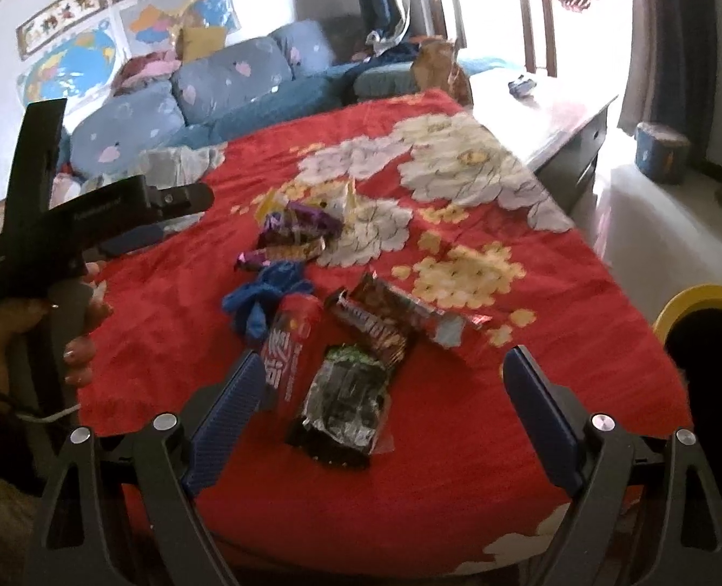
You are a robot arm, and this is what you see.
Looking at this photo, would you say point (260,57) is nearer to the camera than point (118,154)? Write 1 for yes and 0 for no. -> 0
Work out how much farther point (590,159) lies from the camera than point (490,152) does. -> ~0.70 metres.
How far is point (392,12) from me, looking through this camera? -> ~1.91 metres.
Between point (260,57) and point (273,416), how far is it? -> ~2.88 metres.
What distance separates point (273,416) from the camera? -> ~0.18 metres.
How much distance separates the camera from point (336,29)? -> ~2.33 metres.
